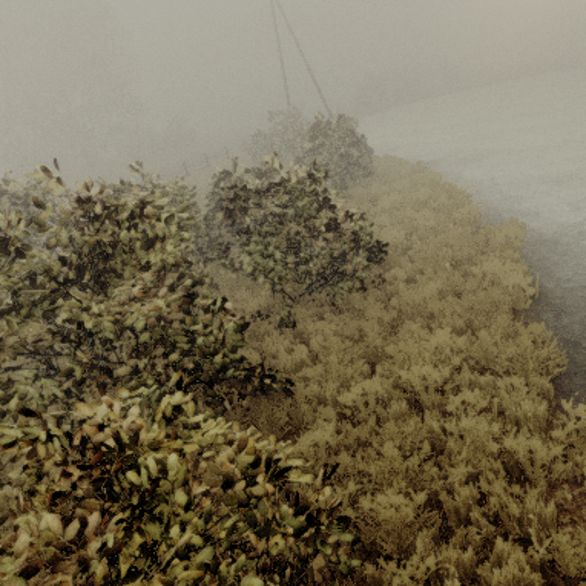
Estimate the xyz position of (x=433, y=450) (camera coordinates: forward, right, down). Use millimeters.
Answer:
(5857, 1656, 1806)

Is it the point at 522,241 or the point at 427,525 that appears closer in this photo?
the point at 427,525

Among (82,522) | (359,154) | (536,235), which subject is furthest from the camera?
(359,154)

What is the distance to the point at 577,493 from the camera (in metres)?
4.88

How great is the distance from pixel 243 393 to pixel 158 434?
8.55ft

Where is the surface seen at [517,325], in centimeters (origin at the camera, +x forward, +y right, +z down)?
(720, 336, 47)

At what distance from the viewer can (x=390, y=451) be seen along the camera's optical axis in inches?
199

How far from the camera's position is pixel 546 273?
9.07 meters

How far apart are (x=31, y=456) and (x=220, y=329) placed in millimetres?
2821

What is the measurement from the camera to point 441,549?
449 cm

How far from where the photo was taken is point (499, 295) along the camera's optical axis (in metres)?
7.91

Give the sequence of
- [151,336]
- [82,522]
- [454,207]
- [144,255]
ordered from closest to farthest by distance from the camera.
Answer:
1. [82,522]
2. [144,255]
3. [151,336]
4. [454,207]

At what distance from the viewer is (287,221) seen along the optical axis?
8.76 metres

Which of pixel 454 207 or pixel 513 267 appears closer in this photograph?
pixel 513 267

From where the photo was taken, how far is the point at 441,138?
86.5 feet

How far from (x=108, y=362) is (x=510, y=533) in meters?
4.43

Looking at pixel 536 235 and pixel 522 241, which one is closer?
pixel 522 241

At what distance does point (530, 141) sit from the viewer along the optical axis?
20673 mm
